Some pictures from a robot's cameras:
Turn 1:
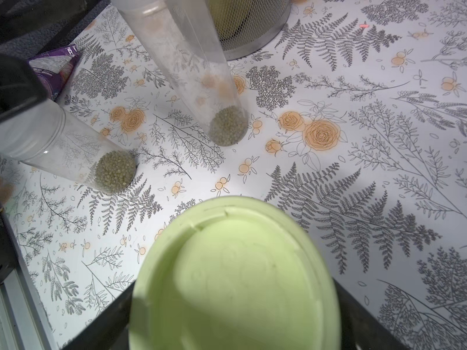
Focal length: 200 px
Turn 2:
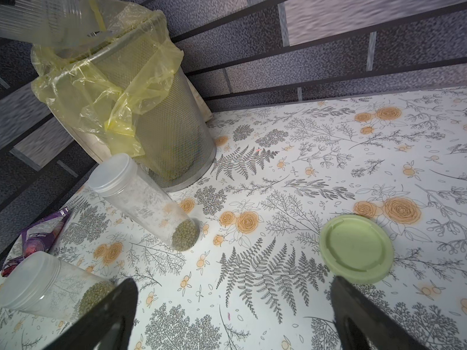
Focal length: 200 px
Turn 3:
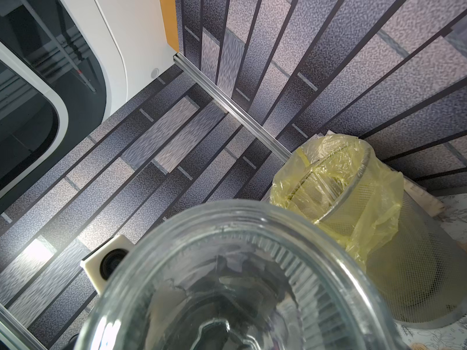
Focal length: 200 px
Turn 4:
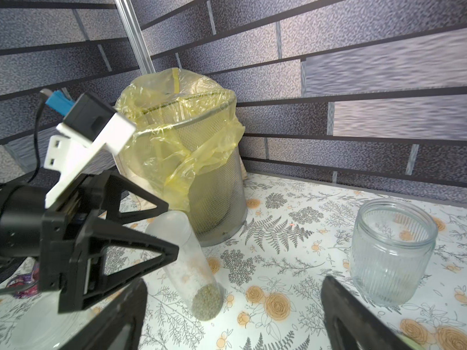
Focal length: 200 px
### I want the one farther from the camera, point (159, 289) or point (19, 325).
point (159, 289)

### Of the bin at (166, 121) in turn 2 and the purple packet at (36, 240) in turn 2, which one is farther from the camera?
purple packet

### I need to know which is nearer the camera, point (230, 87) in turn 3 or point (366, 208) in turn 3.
point (366, 208) in turn 3

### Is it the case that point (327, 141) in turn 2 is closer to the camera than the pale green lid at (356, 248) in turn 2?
no

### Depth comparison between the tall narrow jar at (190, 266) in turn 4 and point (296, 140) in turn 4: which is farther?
point (296, 140) in turn 4

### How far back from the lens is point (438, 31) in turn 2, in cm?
36

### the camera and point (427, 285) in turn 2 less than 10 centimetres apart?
no

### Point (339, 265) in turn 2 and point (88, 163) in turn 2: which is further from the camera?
point (88, 163) in turn 2

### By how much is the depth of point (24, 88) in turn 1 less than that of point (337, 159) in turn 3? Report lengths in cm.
39

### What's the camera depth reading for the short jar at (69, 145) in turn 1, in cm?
20

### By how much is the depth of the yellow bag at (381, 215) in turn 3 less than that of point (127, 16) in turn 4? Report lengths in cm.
37

